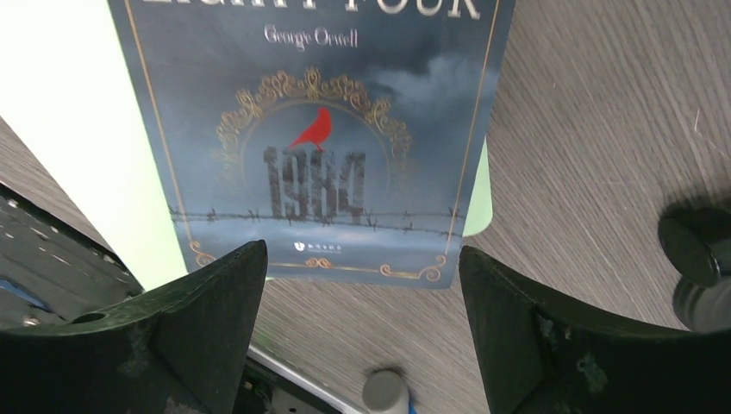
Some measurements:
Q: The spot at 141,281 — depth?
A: 23.0 centimetres
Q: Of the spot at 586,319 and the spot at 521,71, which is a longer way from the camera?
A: the spot at 521,71
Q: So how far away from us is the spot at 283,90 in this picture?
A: 15.1 centimetres
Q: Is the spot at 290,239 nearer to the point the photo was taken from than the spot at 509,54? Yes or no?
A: no
